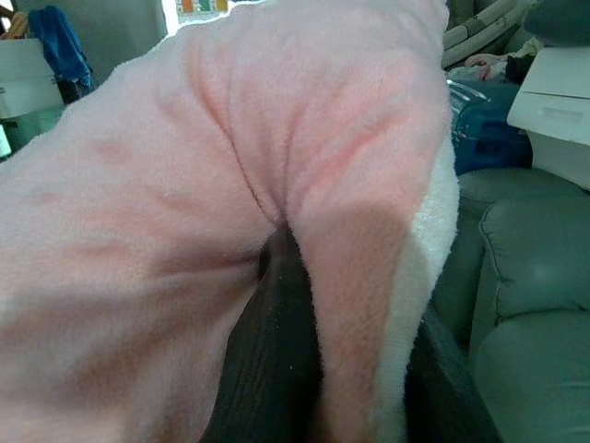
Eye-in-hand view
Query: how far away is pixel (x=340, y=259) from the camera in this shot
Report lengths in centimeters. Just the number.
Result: 6.3
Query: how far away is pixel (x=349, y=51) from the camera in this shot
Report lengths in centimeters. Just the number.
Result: 9.0
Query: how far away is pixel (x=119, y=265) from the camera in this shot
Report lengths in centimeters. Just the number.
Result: 8.8
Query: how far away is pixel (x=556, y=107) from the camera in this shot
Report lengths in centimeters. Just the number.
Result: 84.6
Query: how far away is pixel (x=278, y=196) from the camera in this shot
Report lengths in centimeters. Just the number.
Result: 9.6
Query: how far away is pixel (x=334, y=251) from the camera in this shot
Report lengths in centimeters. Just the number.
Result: 6.5
